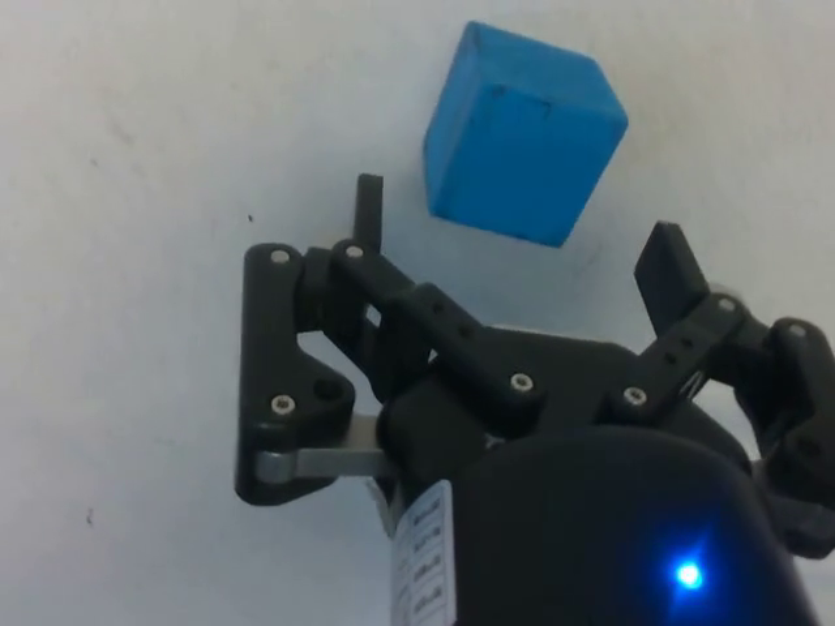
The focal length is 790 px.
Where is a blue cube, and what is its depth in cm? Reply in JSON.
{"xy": [523, 132], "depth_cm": 24.2}
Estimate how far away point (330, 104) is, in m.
0.29
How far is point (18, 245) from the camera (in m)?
0.32
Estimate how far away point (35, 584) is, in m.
0.47
